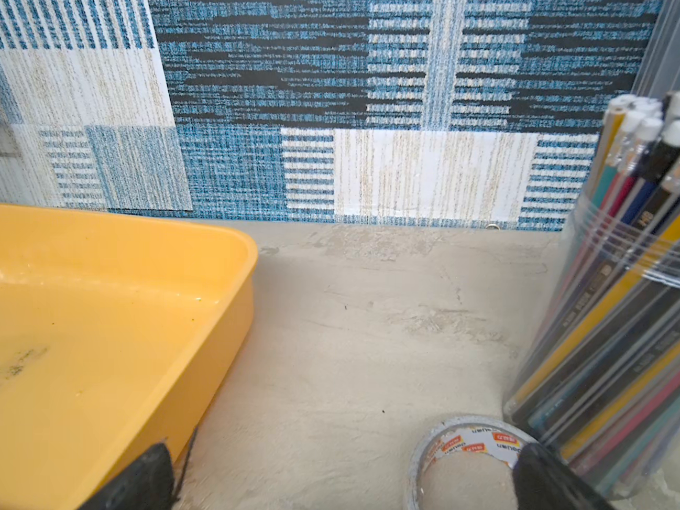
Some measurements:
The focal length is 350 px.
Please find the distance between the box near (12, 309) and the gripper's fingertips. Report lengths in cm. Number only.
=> 38.6
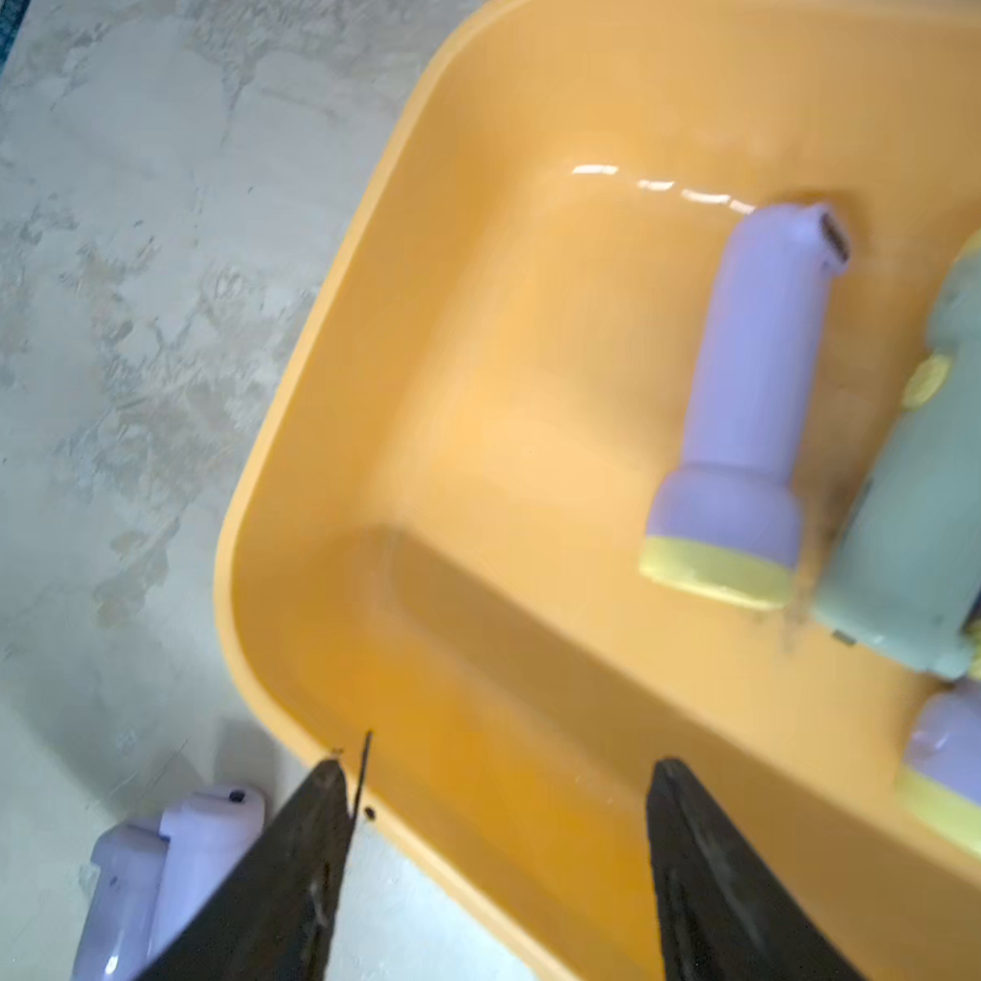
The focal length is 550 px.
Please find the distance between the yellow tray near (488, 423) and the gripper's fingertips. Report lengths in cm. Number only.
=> 16.5
